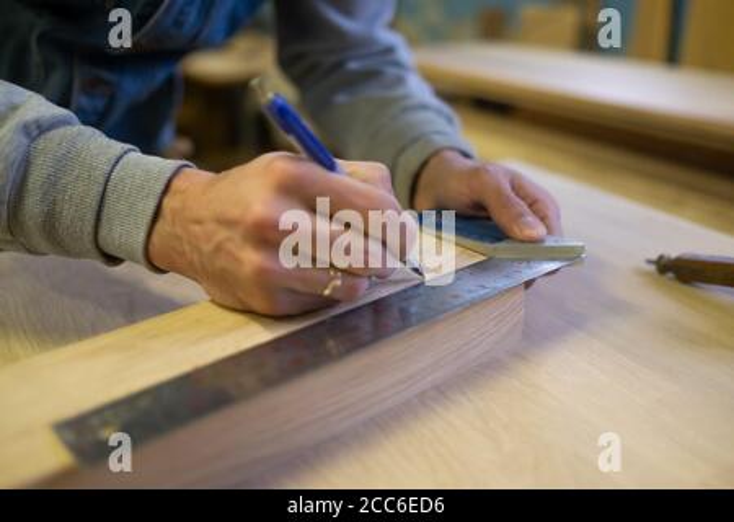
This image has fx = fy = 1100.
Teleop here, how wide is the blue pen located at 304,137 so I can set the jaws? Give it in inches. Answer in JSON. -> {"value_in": 0.4}
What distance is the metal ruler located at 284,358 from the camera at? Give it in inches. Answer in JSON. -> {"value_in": 19.1}
